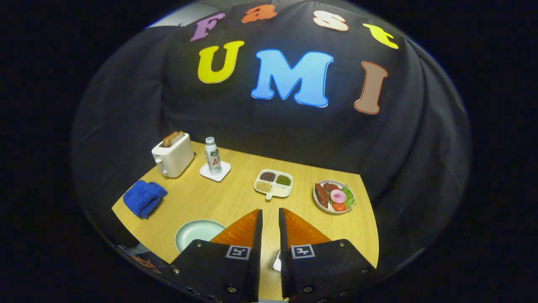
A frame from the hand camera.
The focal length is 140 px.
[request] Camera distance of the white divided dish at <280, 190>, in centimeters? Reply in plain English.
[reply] From the viewpoint of this photo, the white divided dish at <280, 190> is 53.8 centimeters away.
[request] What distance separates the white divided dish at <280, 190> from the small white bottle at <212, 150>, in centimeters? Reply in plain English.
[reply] The segment joining the white divided dish at <280, 190> and the small white bottle at <212, 150> has a length of 33.0 centimeters.
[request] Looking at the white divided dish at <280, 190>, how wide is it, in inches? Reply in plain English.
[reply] The white divided dish at <280, 190> is approximately 6.1 inches in width.
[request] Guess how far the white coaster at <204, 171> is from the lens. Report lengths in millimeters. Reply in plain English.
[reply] Relative to the camera, the white coaster at <204, 171> sits at a depth of 586 millimeters.
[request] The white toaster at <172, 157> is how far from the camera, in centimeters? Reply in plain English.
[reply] Looking through the camera, the white toaster at <172, 157> is about 48.0 centimeters away.
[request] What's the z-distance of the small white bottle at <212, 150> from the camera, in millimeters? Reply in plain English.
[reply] The estimated depth of the small white bottle at <212, 150> from the camera is 507 millimeters.
